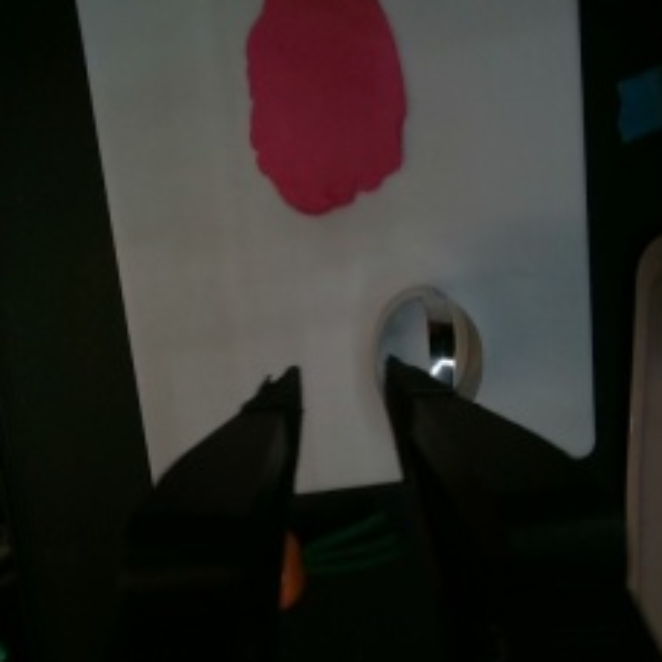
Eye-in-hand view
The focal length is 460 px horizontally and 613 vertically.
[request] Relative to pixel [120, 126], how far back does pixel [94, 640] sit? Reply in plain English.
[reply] Seen from the camera, pixel [94, 640] lies further off than pixel [120, 126] by about 2.1 inches.
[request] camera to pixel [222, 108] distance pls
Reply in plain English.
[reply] The camera sees pixel [222, 108] at a depth of 10.0 inches.
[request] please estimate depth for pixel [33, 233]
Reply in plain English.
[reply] Pixel [33, 233] has a depth from the camera of 10.7 inches.
